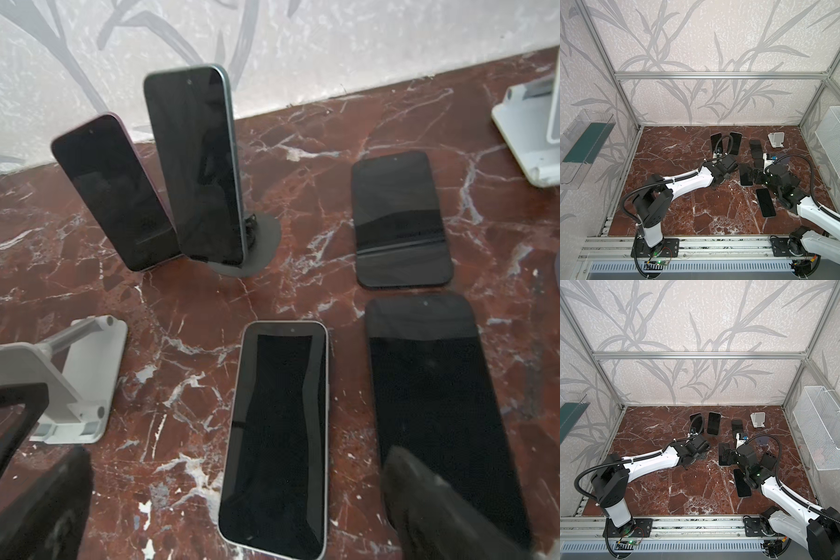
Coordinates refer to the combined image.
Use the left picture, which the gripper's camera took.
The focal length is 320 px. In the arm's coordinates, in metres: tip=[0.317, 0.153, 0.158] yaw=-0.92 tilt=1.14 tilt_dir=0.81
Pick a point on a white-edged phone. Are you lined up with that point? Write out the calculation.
White-edged phone: at (277, 432)
Spot straight below the gripper: (305, 500)
Gap right in the image ≈ -0.013 m
Gap up in the image ≈ 0.040 m
Image right, in the arm's axes = (cos(yaw), sin(yaw)) = (cos(-0.92), sin(-0.92)) = (0.606, -0.796)
Image up, in the arm's axes = (-sin(yaw), cos(yaw)) = (0.796, 0.606)
Move = gap right * image right + gap up * image up = -0.013 * (0.606, -0.796) + 0.040 * (0.796, 0.606) = (0.024, 0.035) m
Target = tip + move = (0.317, 0.153) + (0.024, 0.035) = (0.341, 0.188) m
Distance to move = sqrt(0.024^2 + 0.035^2) = 0.042 m
Lined up (within 0.02 m)? 0.042 >= 0.02, so no
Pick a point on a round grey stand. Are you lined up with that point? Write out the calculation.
Round grey stand: at (263, 243)
Spot straight below the gripper: (305, 500)
Gap right in the image ≈ -0.011 m
Gap up in the image ≈ 0.215 m
Image right, in the arm's axes = (cos(yaw), sin(yaw)) = (cos(-0.92), sin(-0.92)) = (0.606, -0.796)
Image up, in the arm's axes = (-sin(yaw), cos(yaw)) = (0.796, 0.606)
Move = gap right * image right + gap up * image up = -0.011 * (0.606, -0.796) + 0.215 * (0.796, 0.606) = (0.164, 0.139) m
Target = tip + move = (0.317, 0.153) + (0.164, 0.139) = (0.481, 0.292) m
Distance to move = sqrt(0.164^2 + 0.139^2) = 0.215 m
Lined up (within 0.02 m)? 0.215 >= 0.02, so no
